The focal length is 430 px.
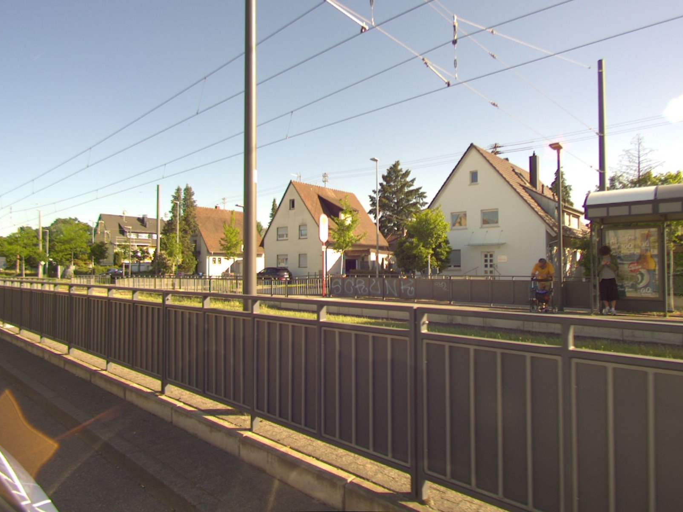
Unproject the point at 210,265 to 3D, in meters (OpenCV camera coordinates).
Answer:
(-16.10, 1.07, 52.33)

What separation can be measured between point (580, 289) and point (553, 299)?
1.47 m

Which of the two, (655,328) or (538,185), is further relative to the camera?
(538,185)

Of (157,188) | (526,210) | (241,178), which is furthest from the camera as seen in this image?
(157,188)

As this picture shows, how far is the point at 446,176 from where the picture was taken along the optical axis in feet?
98.9

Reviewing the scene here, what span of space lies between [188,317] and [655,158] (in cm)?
2835

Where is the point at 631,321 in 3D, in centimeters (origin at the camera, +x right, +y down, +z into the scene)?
(594, 130, 867)

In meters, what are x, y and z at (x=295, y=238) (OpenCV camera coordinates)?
(-4.42, -1.64, 41.18)

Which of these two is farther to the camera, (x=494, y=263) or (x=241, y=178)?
(x=494, y=263)

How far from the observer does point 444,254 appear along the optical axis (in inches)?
1040

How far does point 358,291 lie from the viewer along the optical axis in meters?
17.3

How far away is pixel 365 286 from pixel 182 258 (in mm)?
38914

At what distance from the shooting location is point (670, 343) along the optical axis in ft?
26.5

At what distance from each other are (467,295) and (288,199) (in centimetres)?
3025

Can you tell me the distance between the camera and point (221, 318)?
12330mm

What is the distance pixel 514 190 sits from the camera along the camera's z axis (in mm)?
27338

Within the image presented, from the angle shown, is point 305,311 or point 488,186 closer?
point 305,311

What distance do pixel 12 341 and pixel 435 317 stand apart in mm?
9366

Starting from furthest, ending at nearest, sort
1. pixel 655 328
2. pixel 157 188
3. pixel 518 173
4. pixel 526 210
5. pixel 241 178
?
pixel 157 188
pixel 518 173
pixel 526 210
pixel 655 328
pixel 241 178

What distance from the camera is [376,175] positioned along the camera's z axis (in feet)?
93.3

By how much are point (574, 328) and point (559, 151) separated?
17.7 ft

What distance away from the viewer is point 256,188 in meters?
3.50

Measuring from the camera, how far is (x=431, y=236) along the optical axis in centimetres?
2203
